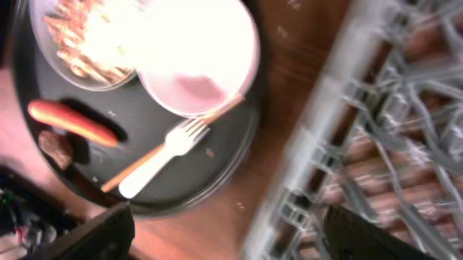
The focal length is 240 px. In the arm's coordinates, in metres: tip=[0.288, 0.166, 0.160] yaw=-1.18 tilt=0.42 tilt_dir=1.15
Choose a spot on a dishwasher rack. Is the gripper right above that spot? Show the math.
Dishwasher rack: pixel (372, 115)
Where the gripper would land: (275, 143)
Error right in the image ≈ 0.087 m
Error up in the image ≈ 0.032 m
Image right, in the arm's axes = (cos(yaw), sin(yaw)) = (cos(-1.18), sin(-1.18)) = (0.381, -0.925)
Image up, in the arm's axes = (-sin(yaw), cos(yaw)) = (0.925, 0.381)
Move = error right * image right + error up * image up = 0.087 * (0.381, -0.925) + 0.032 * (0.925, 0.381) = (0.063, -0.068) m
Target = tip + move = (0.288, 0.166) + (0.063, -0.068) = (0.351, 0.098) m
Length of the move = sqrt(0.063^2 + (-0.068)^2) = 0.093 m
Lined up (within 0.02 m)? 0.093 >= 0.02, so no
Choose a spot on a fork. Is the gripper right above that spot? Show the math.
Fork: pixel (187, 133)
Where the gripper would land: (275, 143)
Error right in the image ≈ -0.096 m
Error up in the image ≈ 0.008 m
Image right, in the arm's axes = (cos(yaw), sin(yaw)) = (cos(-1.18), sin(-1.18)) = (0.381, -0.925)
Image up, in the arm's axes = (-sin(yaw), cos(yaw)) = (0.925, 0.381)
Move = error right * image right + error up * image up = -0.096 * (0.381, -0.925) + 0.008 * (0.925, 0.381) = (-0.029, 0.092) m
Target = tip + move = (0.288, 0.166) + (-0.029, 0.092) = (0.259, 0.258) m
Length of the move = sqrt((-0.029)^2 + 0.092^2) = 0.096 m
Lined up (within 0.02 m)? 0.096 >= 0.02, so no
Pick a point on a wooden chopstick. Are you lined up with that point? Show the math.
Wooden chopstick: pixel (113, 183)
Where the gripper would land: (275, 143)
Error right in the image ≈ -0.218 m
Error up in the image ≈ -0.068 m
Image right, in the arm's axes = (cos(yaw), sin(yaw)) = (cos(-1.18), sin(-1.18)) = (0.381, -0.925)
Image up, in the arm's axes = (-sin(yaw), cos(yaw)) = (0.925, 0.381)
Move = error right * image right + error up * image up = -0.218 * (0.381, -0.925) + (-0.068) * (0.925, 0.381) = (-0.146, 0.176) m
Target = tip + move = (0.288, 0.166) + (-0.146, 0.176) = (0.142, 0.342) m
Length of the move = sqrt((-0.146)^2 + 0.176^2) = 0.229 m
Lined up (within 0.02 m)? 0.229 >= 0.02, so no
